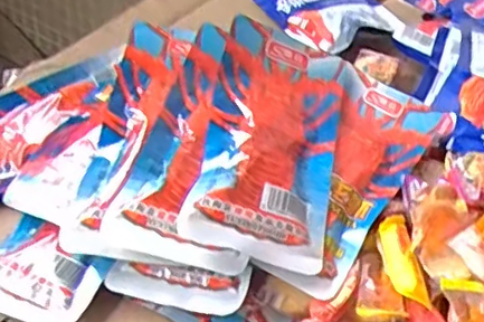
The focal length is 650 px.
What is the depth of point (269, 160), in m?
0.465
